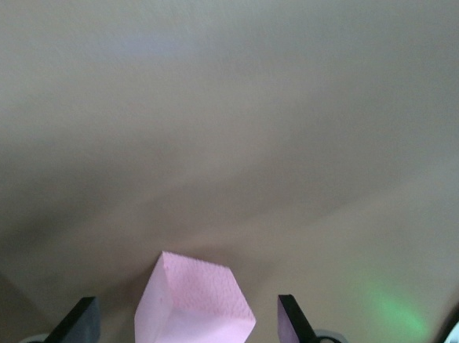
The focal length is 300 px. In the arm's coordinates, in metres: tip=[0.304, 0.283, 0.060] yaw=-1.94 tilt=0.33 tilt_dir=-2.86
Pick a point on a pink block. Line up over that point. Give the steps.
Pink block: at (192, 322)
Where the gripper would land: (176, 239)
Offset right in the picture ≈ 0.001 m
Offset up in the picture ≈ -0.021 m
Picture right, in the arm's axes = (cos(yaw), sin(yaw)) = (cos(-1.94), sin(-1.94)) = (-0.361, -0.933)
Picture up, in the arm's axes = (-sin(yaw), cos(yaw)) = (0.933, -0.361)
Move = offset right * picture right + offset up * picture up = 0.001 * (-0.361, -0.933) + (-0.021) * (0.933, -0.361) = (-0.020, 0.007) m
New position = tip + move = (0.304, 0.283) + (-0.020, 0.007) = (0.284, 0.290) m
Length of the move = sqrt((-0.020)^2 + 0.007^2) = 0.021 m
Lined up before the move (within 0.02 m)? 0.021 >= 0.02, so no
